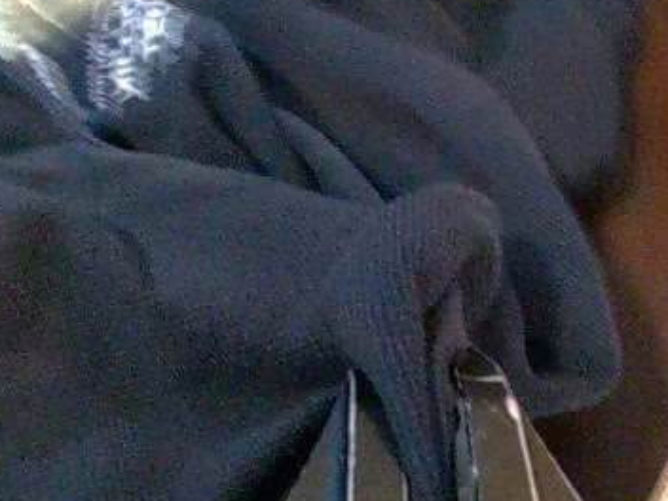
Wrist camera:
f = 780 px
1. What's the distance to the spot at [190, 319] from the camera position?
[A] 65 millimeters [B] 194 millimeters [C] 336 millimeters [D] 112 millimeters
[D] 112 millimeters
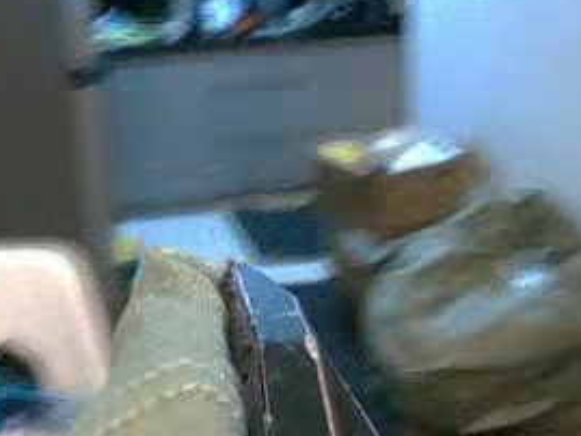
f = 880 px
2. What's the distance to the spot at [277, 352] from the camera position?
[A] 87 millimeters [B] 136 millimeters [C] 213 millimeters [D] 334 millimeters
[A] 87 millimeters
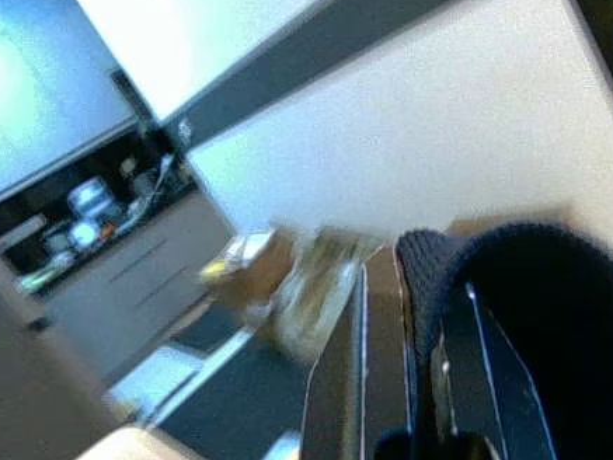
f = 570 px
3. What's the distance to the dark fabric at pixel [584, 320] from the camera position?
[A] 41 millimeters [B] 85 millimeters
[B] 85 millimeters
